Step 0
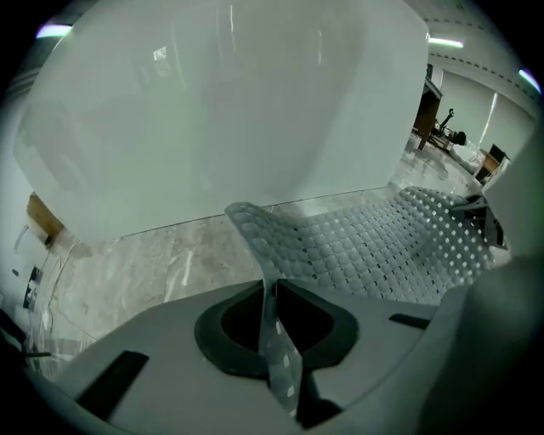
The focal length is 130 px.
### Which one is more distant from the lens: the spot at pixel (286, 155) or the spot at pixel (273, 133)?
the spot at pixel (286, 155)

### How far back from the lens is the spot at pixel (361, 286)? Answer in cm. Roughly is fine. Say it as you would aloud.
nineteen centimetres

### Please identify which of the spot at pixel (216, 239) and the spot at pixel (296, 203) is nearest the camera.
the spot at pixel (216, 239)

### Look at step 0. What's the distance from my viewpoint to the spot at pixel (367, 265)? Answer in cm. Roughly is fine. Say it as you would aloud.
twenty-one centimetres

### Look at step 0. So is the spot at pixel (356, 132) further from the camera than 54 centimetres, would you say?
no

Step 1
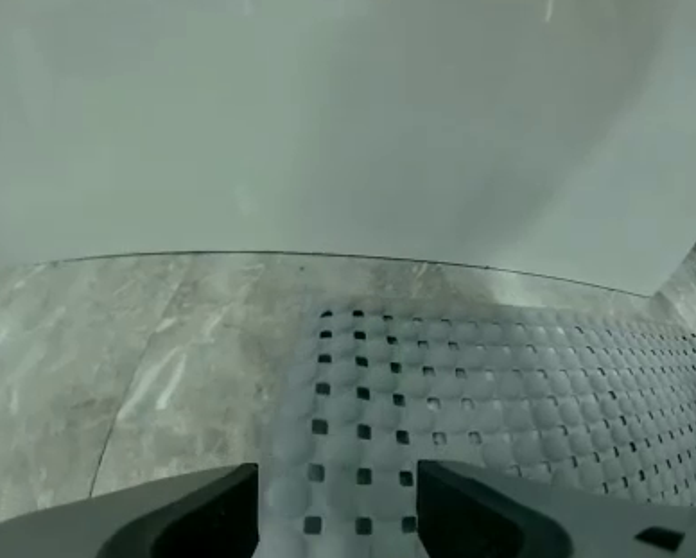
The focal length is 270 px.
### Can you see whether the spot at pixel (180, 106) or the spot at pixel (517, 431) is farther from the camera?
the spot at pixel (180, 106)

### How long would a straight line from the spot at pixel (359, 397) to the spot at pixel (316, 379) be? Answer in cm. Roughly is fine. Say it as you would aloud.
four centimetres

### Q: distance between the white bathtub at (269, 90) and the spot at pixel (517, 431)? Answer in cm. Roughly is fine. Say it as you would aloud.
thirty-three centimetres

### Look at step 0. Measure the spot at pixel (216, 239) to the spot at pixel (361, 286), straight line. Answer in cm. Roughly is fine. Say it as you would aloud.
thirty-two centimetres

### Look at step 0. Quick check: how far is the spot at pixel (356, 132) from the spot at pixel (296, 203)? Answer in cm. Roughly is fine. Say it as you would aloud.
twenty-three centimetres

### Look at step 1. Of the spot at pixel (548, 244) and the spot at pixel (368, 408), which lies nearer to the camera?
the spot at pixel (368, 408)

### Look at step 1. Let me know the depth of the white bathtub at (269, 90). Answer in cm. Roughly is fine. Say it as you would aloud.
twenty centimetres

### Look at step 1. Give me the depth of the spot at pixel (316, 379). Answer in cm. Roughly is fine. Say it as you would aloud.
nineteen centimetres

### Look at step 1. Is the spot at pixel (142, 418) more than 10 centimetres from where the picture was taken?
yes

